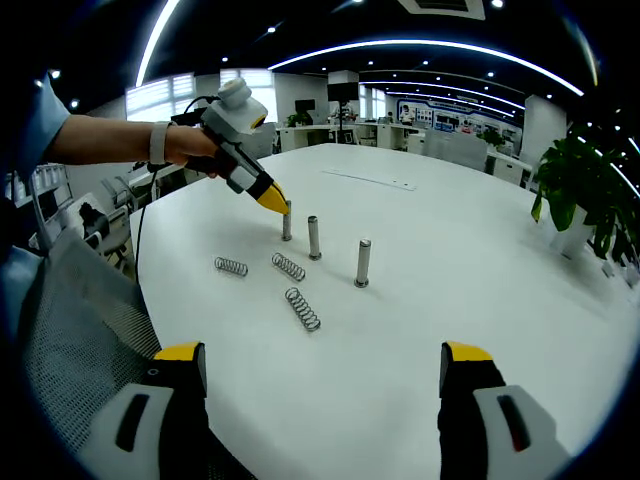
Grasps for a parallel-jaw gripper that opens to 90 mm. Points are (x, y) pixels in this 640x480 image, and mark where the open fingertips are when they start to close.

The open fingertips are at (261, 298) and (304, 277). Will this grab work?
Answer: No

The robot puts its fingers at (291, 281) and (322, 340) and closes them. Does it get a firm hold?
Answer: Yes

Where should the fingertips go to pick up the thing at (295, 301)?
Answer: [[289, 285], [322, 334]]

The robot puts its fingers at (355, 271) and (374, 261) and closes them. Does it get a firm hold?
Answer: Yes

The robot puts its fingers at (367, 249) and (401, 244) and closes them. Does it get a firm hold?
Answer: No

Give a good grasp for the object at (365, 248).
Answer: [[341, 270], [382, 258]]

